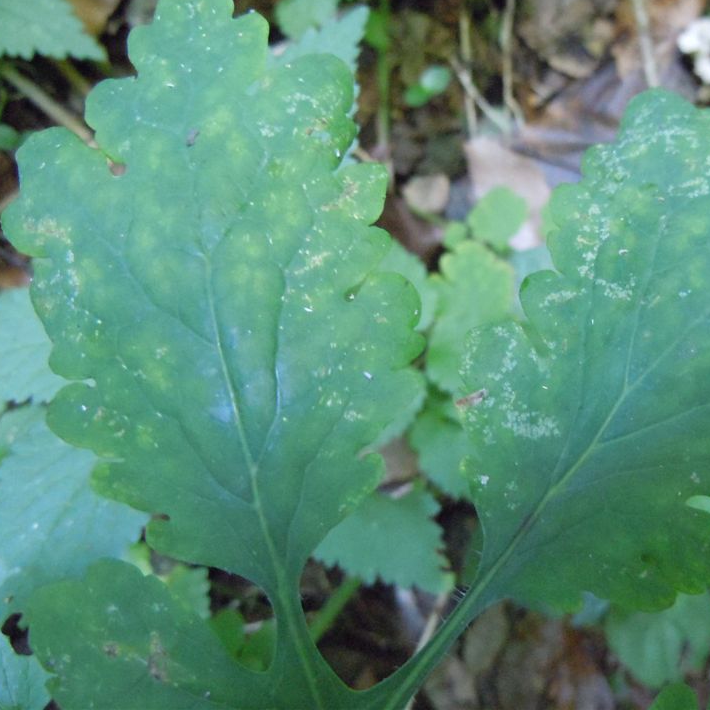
Comparing how far the leaf stem at (383, 75) and the point at (158, 38) are from the camera, the farther is the leaf stem at (383, 75).
The camera depth at the point at (230, 403) is 11.0 cm.
Between the dry stick at (468, 63) and the point at (699, 143), the lens is nearest to the point at (699, 143).
In camera coordinates, the point at (289, 335) has a depth of 10.9 cm.
A string stretched from the point at (230, 403) to the leaf stem at (383, 75) would measure 9.8 cm.
